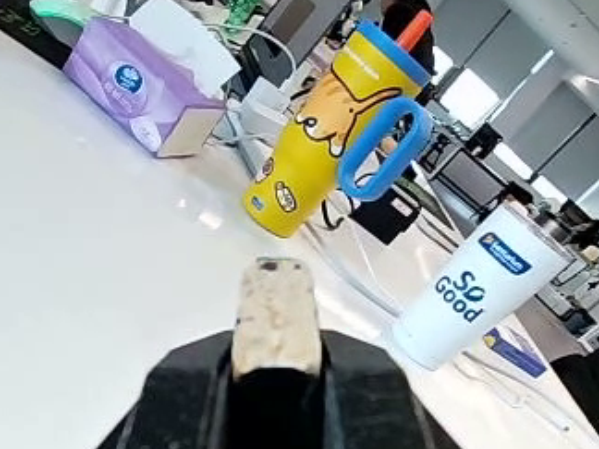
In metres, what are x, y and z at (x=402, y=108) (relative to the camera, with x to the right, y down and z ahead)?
(0.090, -0.101, 0.523)

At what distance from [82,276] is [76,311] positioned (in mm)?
33

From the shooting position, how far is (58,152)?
0.411 metres

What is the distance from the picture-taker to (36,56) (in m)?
0.532

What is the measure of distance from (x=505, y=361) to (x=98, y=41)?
650 mm

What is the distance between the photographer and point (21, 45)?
528mm

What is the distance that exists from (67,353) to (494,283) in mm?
399

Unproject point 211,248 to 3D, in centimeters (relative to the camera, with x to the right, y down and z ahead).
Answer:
(-7.2, 2.0, 45.6)

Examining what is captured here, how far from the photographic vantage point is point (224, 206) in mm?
552

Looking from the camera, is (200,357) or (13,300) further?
(13,300)

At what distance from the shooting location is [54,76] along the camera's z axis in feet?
1.715

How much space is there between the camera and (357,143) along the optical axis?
54.0 centimetres

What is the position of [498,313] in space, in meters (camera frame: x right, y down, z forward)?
(0.190, 0.086, 0.538)

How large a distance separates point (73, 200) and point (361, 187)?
10.37 inches

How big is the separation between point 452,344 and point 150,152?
0.348 m

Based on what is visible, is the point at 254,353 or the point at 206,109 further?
the point at 206,109

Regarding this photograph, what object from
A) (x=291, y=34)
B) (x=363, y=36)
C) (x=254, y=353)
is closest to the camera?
(x=254, y=353)

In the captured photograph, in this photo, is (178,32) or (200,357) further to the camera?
(178,32)

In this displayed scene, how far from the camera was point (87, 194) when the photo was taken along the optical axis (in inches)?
15.32

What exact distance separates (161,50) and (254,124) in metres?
0.186

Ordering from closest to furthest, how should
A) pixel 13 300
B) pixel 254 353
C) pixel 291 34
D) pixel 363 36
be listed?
1. pixel 254 353
2. pixel 13 300
3. pixel 363 36
4. pixel 291 34

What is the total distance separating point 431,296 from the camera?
55.9cm

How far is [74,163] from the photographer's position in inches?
16.35
